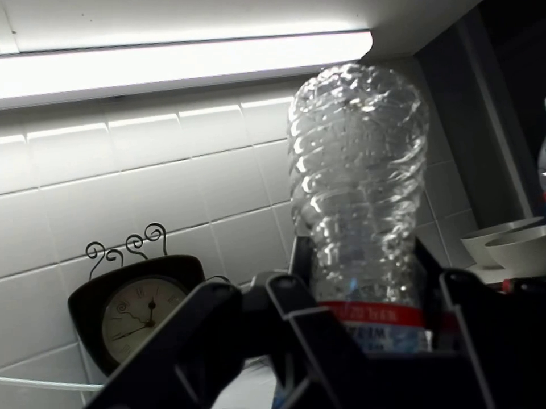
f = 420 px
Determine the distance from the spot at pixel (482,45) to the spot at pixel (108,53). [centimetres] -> about 87.5 cm
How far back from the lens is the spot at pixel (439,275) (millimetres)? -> about 132 mm
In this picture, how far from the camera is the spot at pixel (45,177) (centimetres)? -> about 62.8 cm
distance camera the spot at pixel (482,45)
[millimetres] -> about 1019 mm
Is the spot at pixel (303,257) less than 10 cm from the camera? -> no
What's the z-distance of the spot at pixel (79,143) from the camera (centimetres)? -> about 66.1 cm
